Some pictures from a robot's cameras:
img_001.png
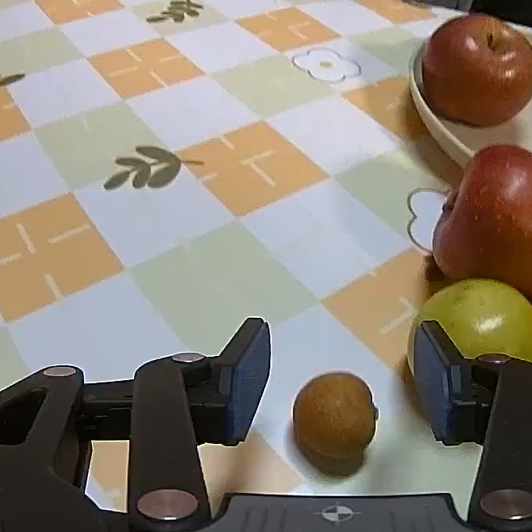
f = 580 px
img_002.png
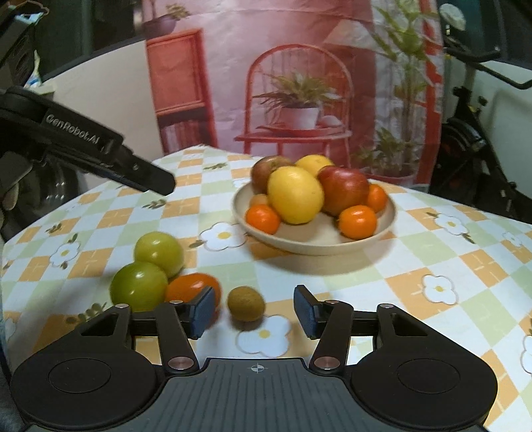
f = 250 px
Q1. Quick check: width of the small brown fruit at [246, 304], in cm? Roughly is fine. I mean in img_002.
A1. About 3 cm

